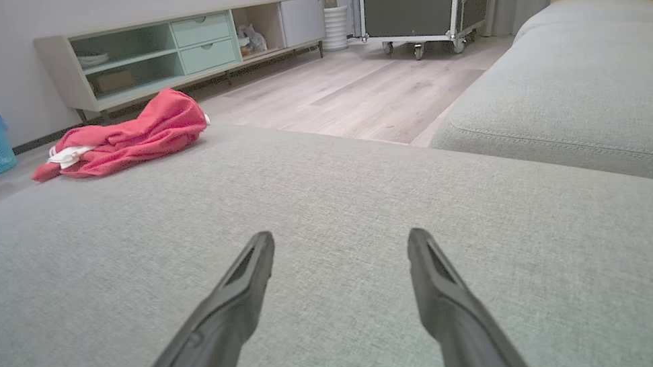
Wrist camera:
Distance from camera: which is greater, the spot at <143, 255> or the spot at <566, 143>?
the spot at <566, 143>
Need depth of the spot at <274, 137> from the camera.
~47.1 cm
Guess how far the spot at <484, 235> is from the lens.
~21.8 cm
Distance, the spot at <646, 151> to the spot at <143, 255>?
~57.3 cm
depth of the spot at <177, 116>
~45.3 cm
Is the spot at <416, 27> at a shallower depth than the spot at <646, 151>?
no
